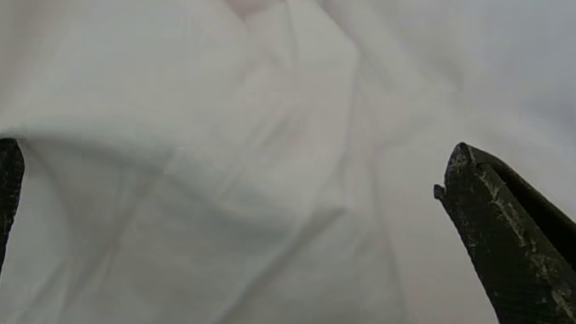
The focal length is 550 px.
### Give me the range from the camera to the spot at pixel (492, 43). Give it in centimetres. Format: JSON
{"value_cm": 21.3}

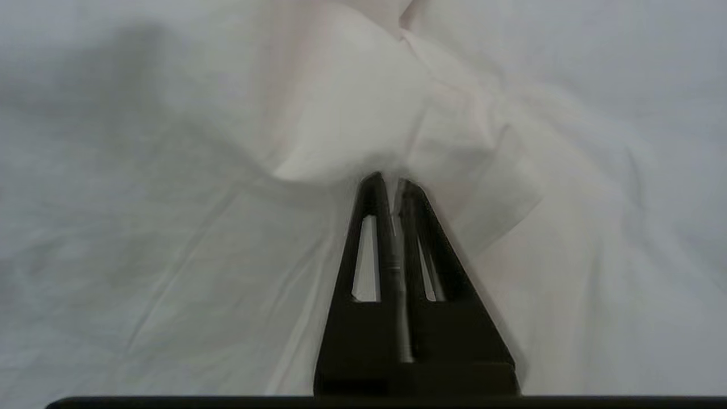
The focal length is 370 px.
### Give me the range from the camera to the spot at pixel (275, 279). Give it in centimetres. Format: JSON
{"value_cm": 17.6}

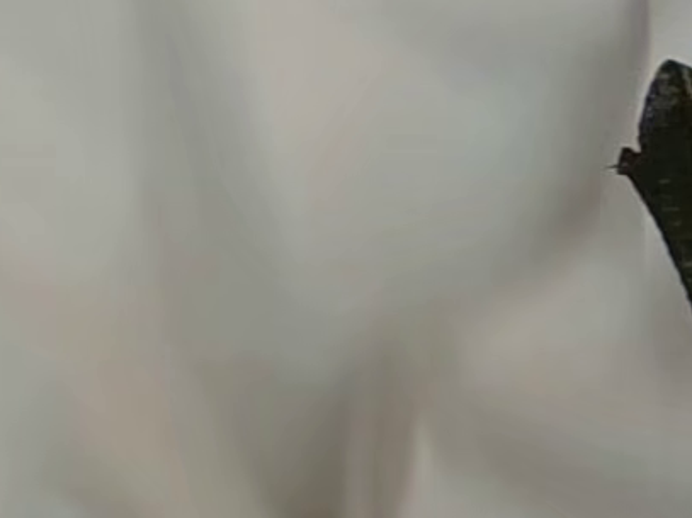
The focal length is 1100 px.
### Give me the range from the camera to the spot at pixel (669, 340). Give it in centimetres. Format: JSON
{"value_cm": 22.2}

